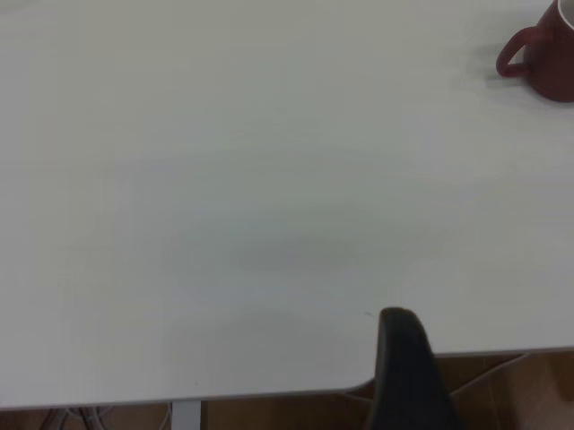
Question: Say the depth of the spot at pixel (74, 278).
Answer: about 45.2 cm

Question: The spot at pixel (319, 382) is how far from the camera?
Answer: about 42.1 cm

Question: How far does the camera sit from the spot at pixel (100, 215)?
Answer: about 47.6 cm

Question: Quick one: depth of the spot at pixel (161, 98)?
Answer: about 52.9 cm

